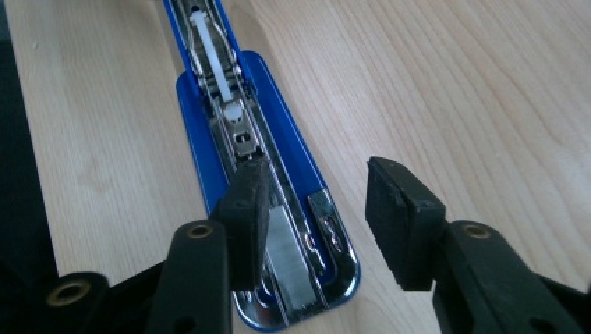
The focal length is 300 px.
The distance between the lens and point (x=268, y=43) is 174 mm.
When point (x=363, y=184) and point (x=36, y=230) are compared by camera distance, the farther is point (x=36, y=230).
The range from the camera to point (x=519, y=68) is 169 mm.
Point (x=89, y=184) is at a depth of 153 mm.
The scene depth at point (x=261, y=105) is 152 mm.
The Euclidean distance from point (x=363, y=184) to point (x=519, y=68) measures 113 mm.
As the crow flies, point (x=89, y=184) to point (x=261, y=105) is 96 mm.
